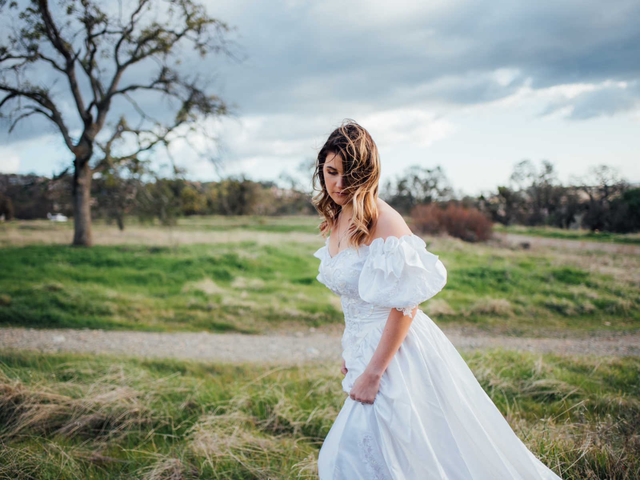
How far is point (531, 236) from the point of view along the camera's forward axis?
14180mm

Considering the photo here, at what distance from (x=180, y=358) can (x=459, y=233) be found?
1372 cm

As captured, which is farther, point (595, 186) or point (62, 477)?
point (595, 186)

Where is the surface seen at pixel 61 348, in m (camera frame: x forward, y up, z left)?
(5.46, -1.62, 3.88)

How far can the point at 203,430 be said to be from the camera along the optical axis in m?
2.98

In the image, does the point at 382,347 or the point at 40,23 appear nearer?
the point at 382,347

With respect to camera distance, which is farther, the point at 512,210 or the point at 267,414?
the point at 512,210

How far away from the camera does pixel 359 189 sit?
174 cm

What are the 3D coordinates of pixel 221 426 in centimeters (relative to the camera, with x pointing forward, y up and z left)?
(324, -166, 87)

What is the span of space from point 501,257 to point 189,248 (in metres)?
10.9

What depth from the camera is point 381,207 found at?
1838mm

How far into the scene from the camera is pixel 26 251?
11633mm

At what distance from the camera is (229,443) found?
111 inches

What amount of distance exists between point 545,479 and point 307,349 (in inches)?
168

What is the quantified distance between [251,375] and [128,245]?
10.6m

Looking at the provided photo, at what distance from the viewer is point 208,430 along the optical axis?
3080 mm

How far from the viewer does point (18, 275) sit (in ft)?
30.8

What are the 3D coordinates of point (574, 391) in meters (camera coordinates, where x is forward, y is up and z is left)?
(3.47, -1.45, -2.43)

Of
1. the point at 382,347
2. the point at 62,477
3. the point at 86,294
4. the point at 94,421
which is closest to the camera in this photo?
the point at 382,347

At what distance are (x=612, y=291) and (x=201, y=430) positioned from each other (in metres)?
9.07

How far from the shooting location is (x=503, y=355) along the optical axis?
14.8 feet

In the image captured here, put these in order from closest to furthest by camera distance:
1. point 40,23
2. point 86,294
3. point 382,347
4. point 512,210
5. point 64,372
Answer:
point 382,347
point 64,372
point 86,294
point 40,23
point 512,210

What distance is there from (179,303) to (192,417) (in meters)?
4.95
